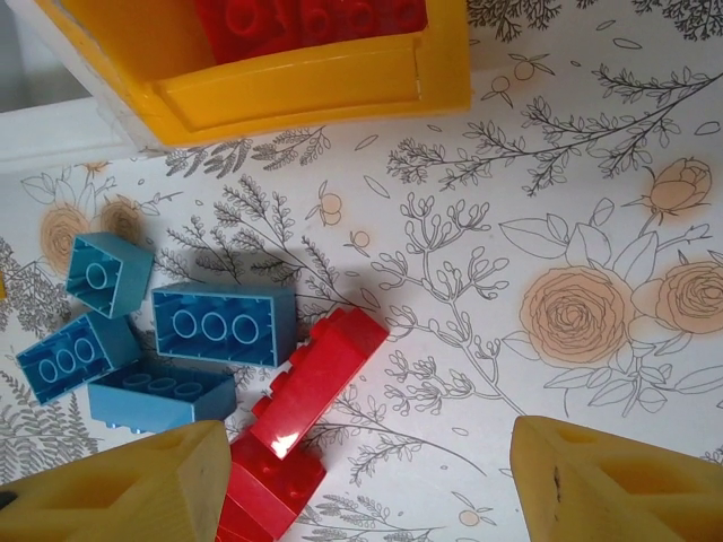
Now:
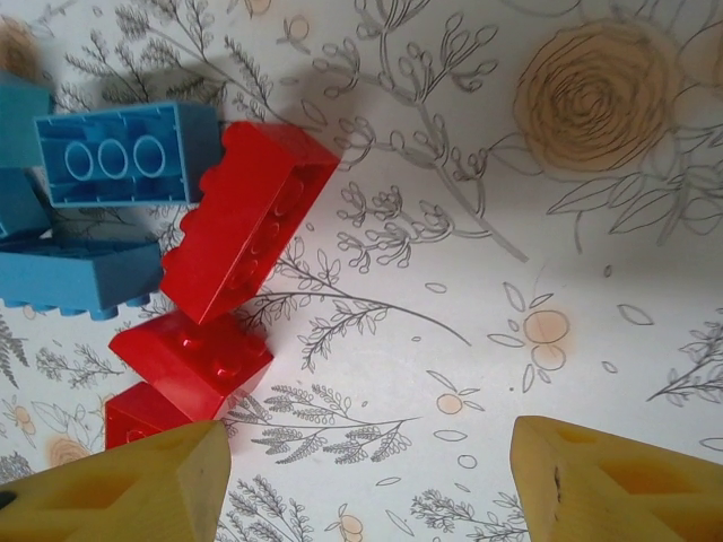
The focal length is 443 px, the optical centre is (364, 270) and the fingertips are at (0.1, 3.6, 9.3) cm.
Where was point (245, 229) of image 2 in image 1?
[326, 398]
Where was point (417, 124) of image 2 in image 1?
[449, 316]
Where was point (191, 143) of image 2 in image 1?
[279, 323]
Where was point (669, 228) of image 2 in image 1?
[629, 406]
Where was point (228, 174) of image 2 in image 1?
[316, 355]
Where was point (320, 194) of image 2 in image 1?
[372, 356]
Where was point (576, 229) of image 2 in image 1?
[565, 400]
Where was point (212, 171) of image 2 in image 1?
[302, 351]
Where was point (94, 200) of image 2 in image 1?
[195, 355]
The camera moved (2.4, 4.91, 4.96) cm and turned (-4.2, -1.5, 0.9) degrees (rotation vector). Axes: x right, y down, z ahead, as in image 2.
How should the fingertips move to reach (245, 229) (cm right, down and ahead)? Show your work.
Match in image 1: (326, 398)
Lens distortion: small
With the camera's turn undone = (326, 398) rotated by (4.2, 1.5, -0.9) degrees = (340, 364)
Parallax in y = 364 − 229 = 135 px
Pixels from centre = 364 − 270 = 94 px
Depth = (focal length × move down − pixels from centre × move ahead) ÷ parallax = (443 × 4.91 − 94 × 4.96) ÷ 135 = (2175.13 − 466.24) ÷ 135 = 1708.89 ÷ 135 = 12.7 cm
Right of the camera = (x − centre x) × depth ÷ focal length = (245 − 364) × 12.7 ÷ 443 = -3.4 cm
Down from the camera = (y − centre y) × depth ÷ focal length = (229 − 270) × 12.7 ÷ 443 = -1.2 cm
From the fingertips = (right, down, depth) − fingertips = (-3.4, -1.2, 12.7) − (0.1, 3.6, 9.3) = (-3.5, -4.8, 3.4) cm
Between the fingers? no
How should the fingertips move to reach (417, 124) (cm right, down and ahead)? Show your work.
Match in image 1: (449, 316)
Lens distortion: small
With the camera's turn undone = (449, 316) rotated by (4.2, 1.5, -0.9) degrees = (461, 282)
Parallax in y = 282 − 124 = 158 px
Pixels from centre = 282 − 270 = 12 px
Depth = (focal length × move down − pixels from centre × move ahead) ÷ parallax = (443 × 4.91 − 12 × 4.96) ÷ 158 = (2175.13 − 59.52) ÷ 158 = 2115.61 ÷ 158 = 13.4 cm
Right of the camera = (x − centre x) × depth ÷ focal length = (417 − 364) × 13.4 ÷ 443 = 1.6 cm
Down from the camera = (y − centre y) × depth ÷ focal length = (124 − 270) × 13.4 ÷ 443 = -4.4 cm
From the fingertips = (right, down, depth) − fingertips = (1.6, -4.4, 13.4) − (0.1, 3.6, 9.3) = (1.5, -8.0, 4.1) cm
Between the fingers? no
